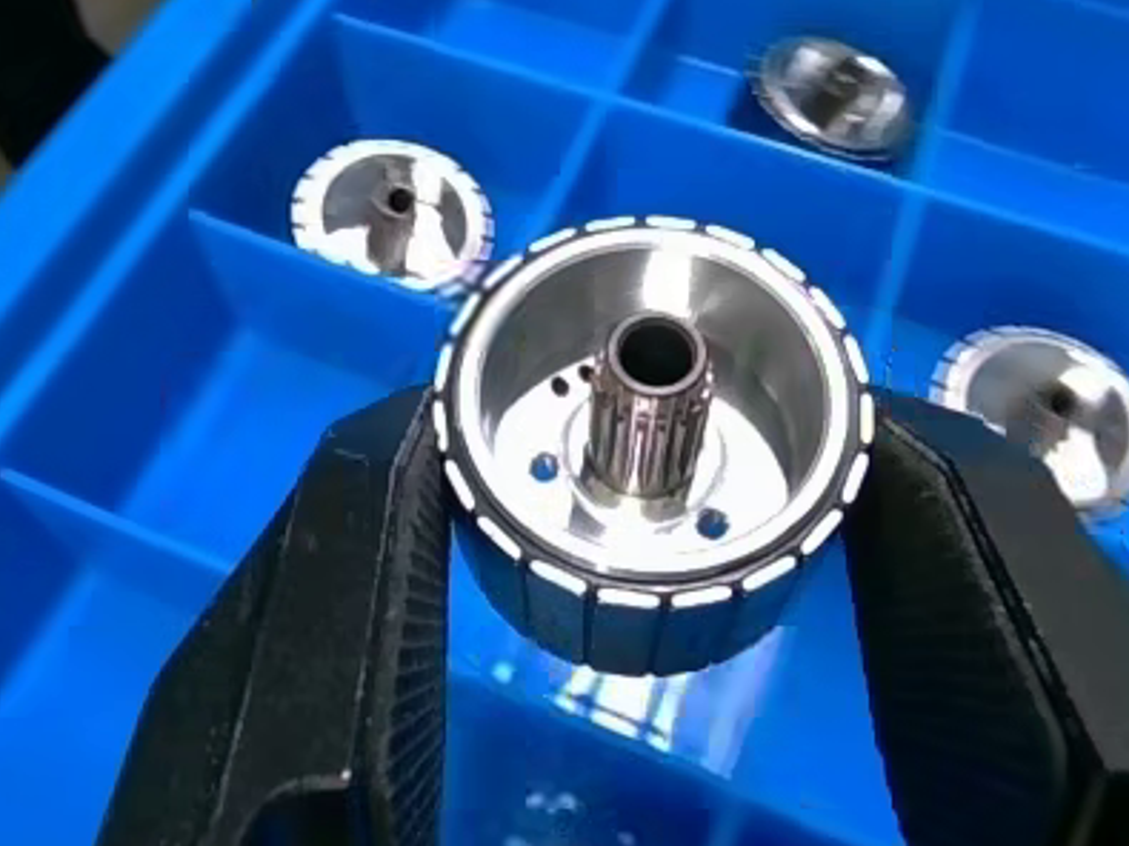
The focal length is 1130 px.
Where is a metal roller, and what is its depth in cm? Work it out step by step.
Pixel: (655, 435)
Edge pixels: (523, 632), (752, 243)
Size in the image = √((752 − 523)² + (632 − 243)²) = 451 px
Actual size ≈ 3.7 cm
Distance from the camera = focal length × actual size ÷ size in the image = 1130 × 3.7 ÷ 451 = 9.3 cm
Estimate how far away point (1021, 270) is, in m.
0.186
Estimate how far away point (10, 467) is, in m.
0.156
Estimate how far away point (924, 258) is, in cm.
19.2
